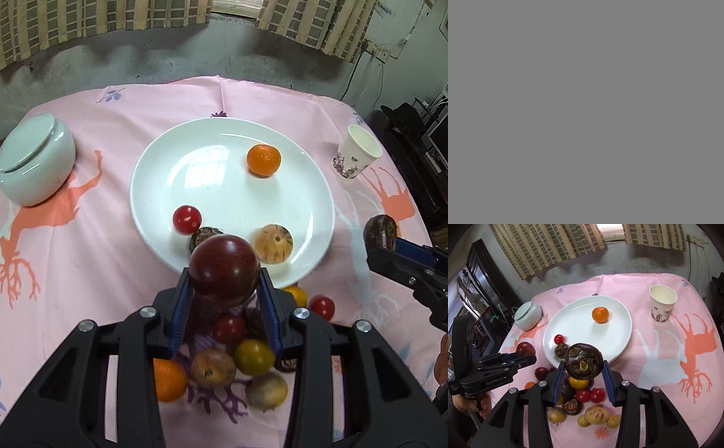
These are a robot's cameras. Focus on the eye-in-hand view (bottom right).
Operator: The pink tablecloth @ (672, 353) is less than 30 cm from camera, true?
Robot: yes
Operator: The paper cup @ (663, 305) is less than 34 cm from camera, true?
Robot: yes
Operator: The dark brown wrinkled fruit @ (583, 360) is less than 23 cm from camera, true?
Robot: yes
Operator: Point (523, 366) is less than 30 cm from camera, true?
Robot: yes
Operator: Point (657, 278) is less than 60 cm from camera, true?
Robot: yes
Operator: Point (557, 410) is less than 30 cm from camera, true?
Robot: yes
